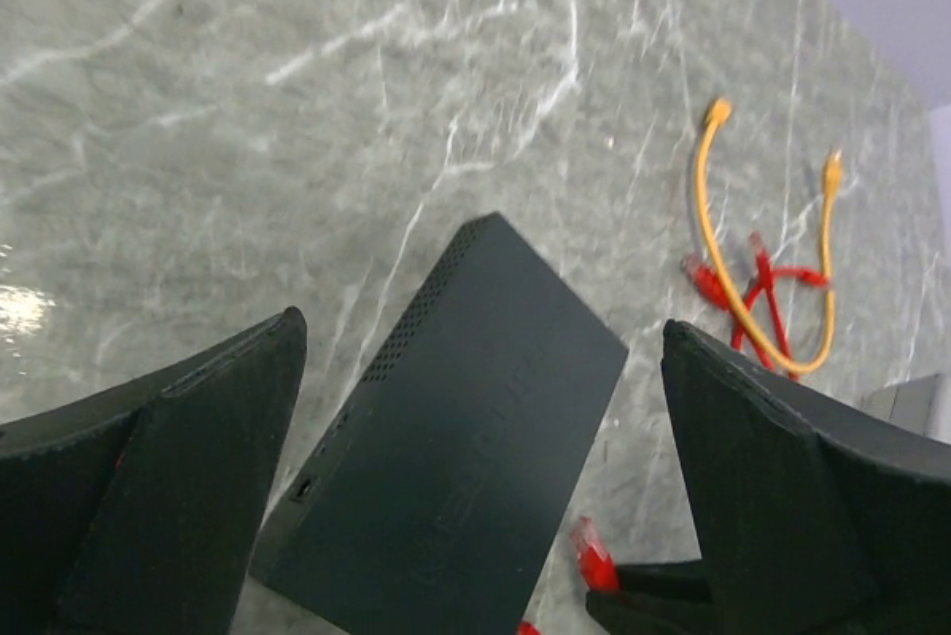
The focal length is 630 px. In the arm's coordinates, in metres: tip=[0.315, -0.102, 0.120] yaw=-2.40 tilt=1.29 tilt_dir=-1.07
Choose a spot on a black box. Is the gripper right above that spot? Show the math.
Black box: pixel (419, 519)
Spot straight below the gripper: (306, 373)
Offset right in the image ≈ 0.038 m
Offset up in the image ≈ -0.049 m
Image right, in the arm's axes = (cos(yaw), sin(yaw)) = (cos(-2.40), sin(-2.40)) = (-0.737, -0.675)
Image up, in the arm's axes = (-sin(yaw), cos(yaw)) = (0.675, -0.737)
Move = offset right × image right + offset up × image up = 0.038 × (-0.737, -0.675) + (-0.049) × (0.675, -0.737) = (-0.061, 0.010) m
New position = tip + move = (0.315, -0.102) + (-0.061, 0.010) = (0.254, -0.092) m
Length of the move = √((-0.061)² + 0.010²) = 0.062 m
Lined up (within 0.02 m)? 0.062 ≥ 0.02, so no
